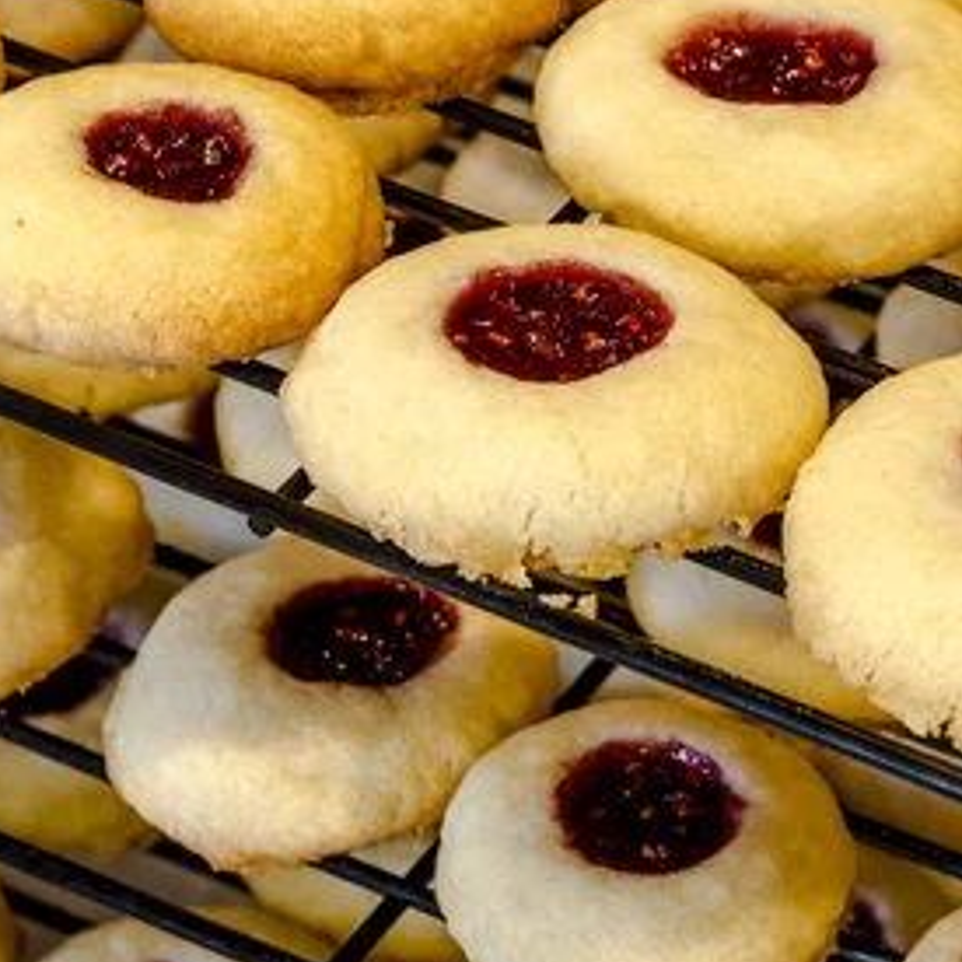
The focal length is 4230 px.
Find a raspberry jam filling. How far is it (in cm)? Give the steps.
Pixel: (554, 320)
Opposite edges: (446, 323), (669, 320)
Apparent size = sqrt((669 - 446)^2 + (323 - 320)^2) = 223 px
True size ≈ 2.0 cm
Depth = focal length * true size / apparent size = 4230 * 2.0 / 223 = 37.9 cm
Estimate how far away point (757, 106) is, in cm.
40.5
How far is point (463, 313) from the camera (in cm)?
38.6
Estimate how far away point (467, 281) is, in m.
0.388
